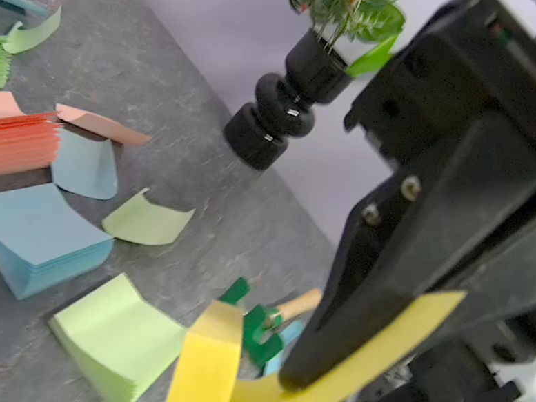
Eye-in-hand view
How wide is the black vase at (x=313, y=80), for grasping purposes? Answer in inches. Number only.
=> 3.8
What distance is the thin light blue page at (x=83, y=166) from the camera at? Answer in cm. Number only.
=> 43.5
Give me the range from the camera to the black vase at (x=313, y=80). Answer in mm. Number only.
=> 615
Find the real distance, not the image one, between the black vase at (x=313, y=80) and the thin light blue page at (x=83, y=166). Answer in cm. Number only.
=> 34.1
